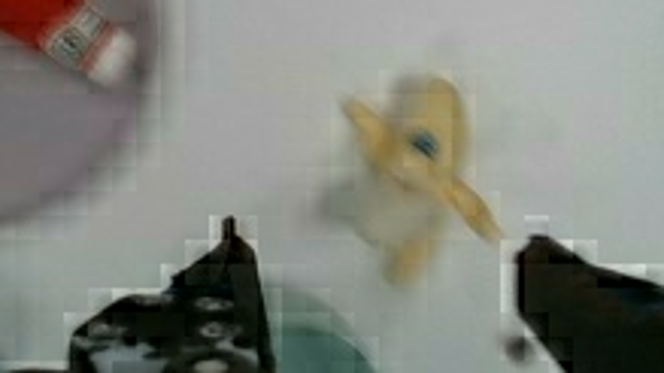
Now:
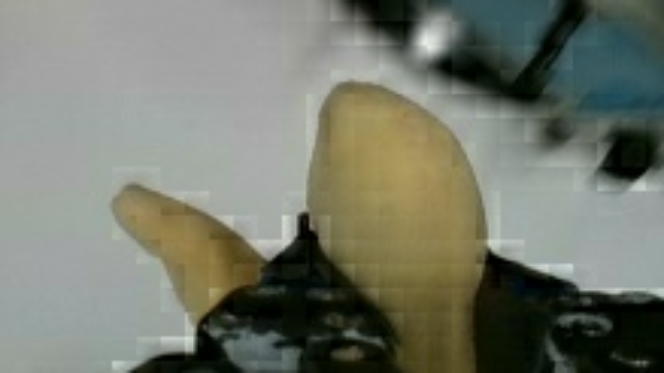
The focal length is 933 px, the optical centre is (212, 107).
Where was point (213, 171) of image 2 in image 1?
out of view
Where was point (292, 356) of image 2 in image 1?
on the gripper
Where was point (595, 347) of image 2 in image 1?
on the gripper
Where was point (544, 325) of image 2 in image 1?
on the gripper
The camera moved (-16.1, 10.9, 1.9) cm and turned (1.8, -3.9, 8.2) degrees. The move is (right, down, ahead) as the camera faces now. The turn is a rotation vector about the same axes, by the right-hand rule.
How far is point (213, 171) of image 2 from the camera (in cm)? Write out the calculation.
In image 1: out of view, so can't triangulate
Depth by eye: about 56.0 cm
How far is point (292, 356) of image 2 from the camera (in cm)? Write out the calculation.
In image 1: it moves with the camera, so can't triangulate
Depth by eye: about 11.3 cm
